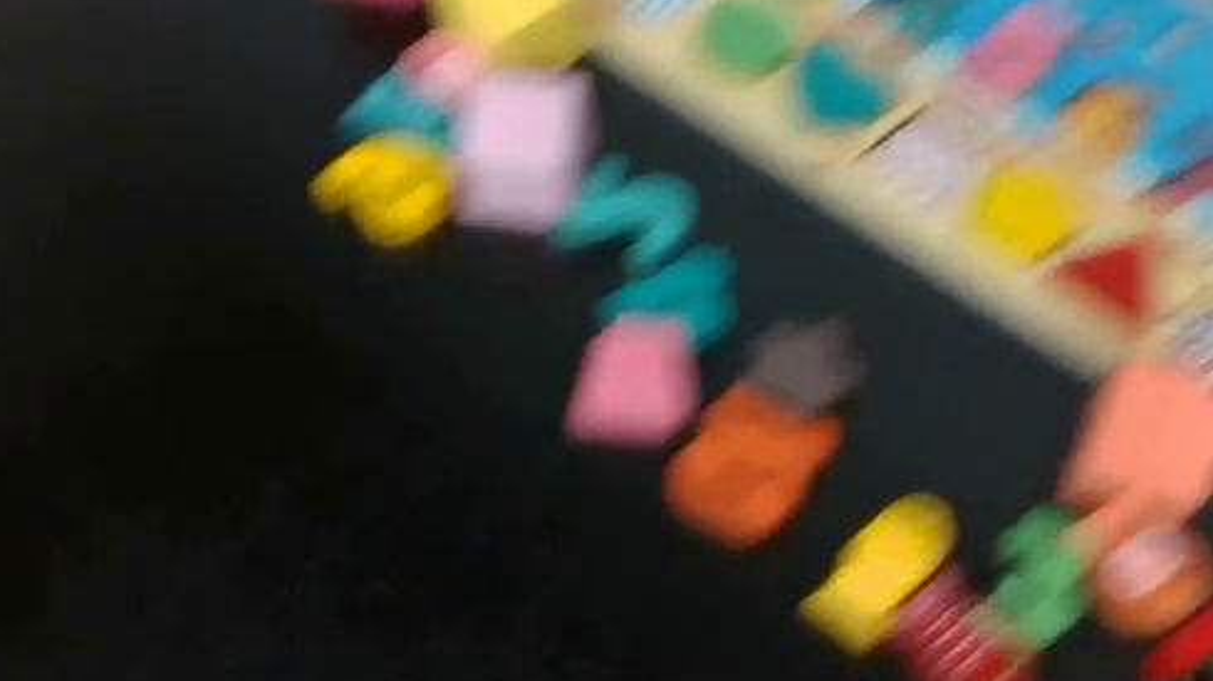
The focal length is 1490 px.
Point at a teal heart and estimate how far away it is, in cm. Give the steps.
Pixel: (845, 95)
Endpoints: (800, 85), (882, 85)
Span in the image = 882 − 800 = 82 px
Actual span ≈ 2.6 cm
Distance from the camera = focal length × actual span / span in the image = 1490 × 2.6 / 82 = 47.2 cm
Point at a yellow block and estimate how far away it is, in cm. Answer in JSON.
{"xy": [506, 1], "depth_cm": 47.6}
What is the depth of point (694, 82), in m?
0.47
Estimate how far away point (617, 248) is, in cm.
45.1
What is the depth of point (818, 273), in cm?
44.6
